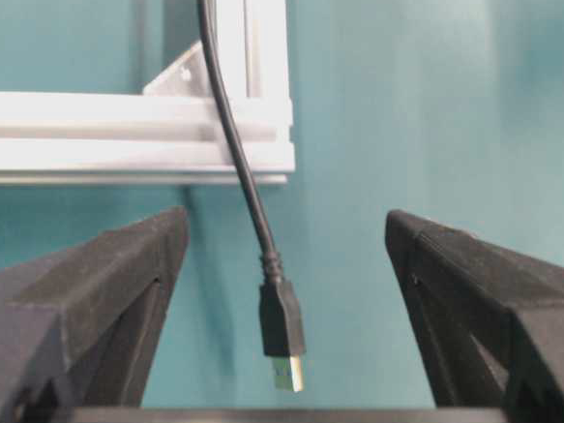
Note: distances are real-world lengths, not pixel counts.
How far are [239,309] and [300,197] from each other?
0.184 ft

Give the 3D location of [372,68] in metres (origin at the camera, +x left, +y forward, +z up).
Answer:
(-0.044, 0.295, 0.069)

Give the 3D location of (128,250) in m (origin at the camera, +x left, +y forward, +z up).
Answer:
(0.028, 0.111, -0.007)

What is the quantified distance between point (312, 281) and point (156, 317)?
14.1 centimetres

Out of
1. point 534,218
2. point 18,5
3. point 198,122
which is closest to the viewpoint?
point 198,122

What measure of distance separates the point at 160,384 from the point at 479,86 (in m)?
0.204

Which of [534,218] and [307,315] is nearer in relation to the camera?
[307,315]

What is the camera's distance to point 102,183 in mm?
255

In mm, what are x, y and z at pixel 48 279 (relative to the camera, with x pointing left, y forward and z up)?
(35, 92, -10)

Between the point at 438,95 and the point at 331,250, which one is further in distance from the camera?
the point at 438,95

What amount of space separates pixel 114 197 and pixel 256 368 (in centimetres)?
9.4

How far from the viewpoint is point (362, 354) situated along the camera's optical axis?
0.877ft

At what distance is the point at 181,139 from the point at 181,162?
12 mm

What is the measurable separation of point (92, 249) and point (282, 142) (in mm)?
148

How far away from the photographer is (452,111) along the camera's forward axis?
11.73 inches

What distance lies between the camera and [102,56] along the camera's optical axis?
0.271m

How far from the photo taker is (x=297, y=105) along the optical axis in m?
0.284

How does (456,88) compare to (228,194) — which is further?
(456,88)

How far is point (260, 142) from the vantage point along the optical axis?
0.819ft

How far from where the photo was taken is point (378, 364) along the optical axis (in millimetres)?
268

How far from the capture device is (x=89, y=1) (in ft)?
0.901

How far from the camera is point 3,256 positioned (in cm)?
24.8

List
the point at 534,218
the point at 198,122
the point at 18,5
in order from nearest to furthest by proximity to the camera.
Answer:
1. the point at 198,122
2. the point at 18,5
3. the point at 534,218
